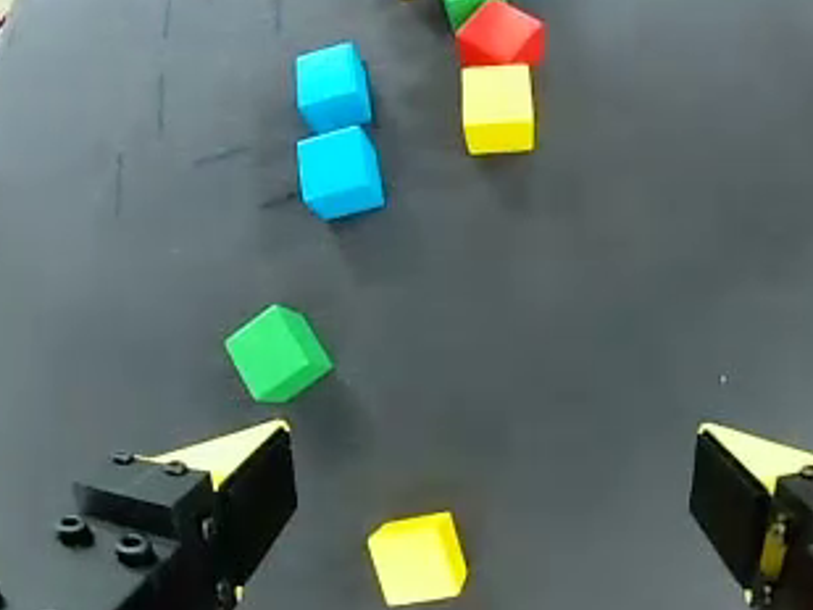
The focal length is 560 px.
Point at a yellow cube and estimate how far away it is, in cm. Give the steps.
Location: (498, 106)
Opposite edges: (496, 66), (500, 150)
Size in the image = √((500 − 496)² + (150 − 66)²) = 84 px
Physical size ≈ 3.8 cm
Depth = focal length × physical size / size in the image = 560 × 3.8 / 84 = 25.3 cm
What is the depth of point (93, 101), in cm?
29.7
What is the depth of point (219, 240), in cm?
26.0
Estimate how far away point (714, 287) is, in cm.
23.6
